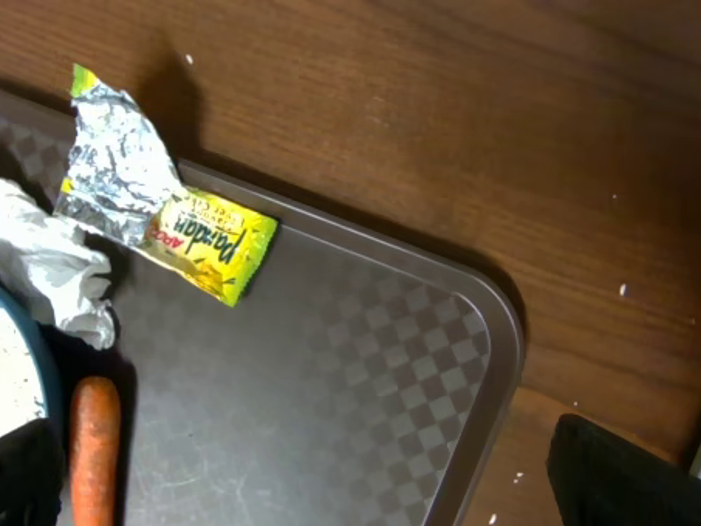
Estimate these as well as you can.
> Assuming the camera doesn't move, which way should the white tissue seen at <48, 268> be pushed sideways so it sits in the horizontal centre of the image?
right
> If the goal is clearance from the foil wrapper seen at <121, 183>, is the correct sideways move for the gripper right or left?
right
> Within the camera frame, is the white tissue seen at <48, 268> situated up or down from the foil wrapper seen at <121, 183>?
down
